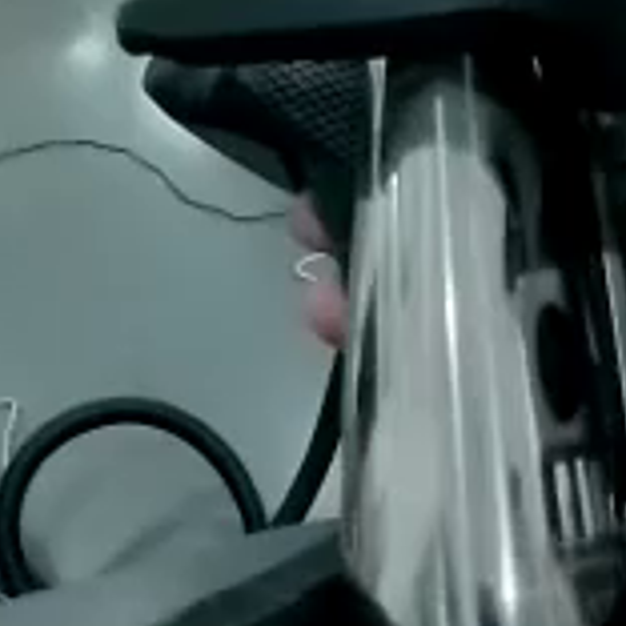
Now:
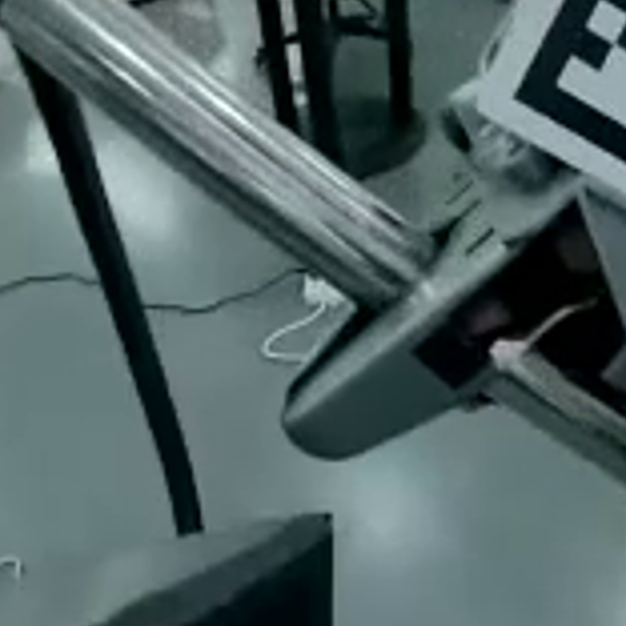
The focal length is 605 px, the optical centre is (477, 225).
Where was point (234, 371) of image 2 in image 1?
[270, 282]
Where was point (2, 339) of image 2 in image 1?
[34, 197]
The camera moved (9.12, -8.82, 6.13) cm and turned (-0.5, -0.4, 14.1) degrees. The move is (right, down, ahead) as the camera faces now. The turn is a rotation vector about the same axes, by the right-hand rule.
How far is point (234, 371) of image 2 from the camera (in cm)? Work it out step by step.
Match in image 1: (270, 282)
Lens distortion: too large to triangulate
Depth ≈ 118.8 cm
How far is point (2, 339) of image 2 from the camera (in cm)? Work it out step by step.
Match in image 1: (34, 197)
Lens distortion: too large to triangulate
Depth ≈ 122.6 cm
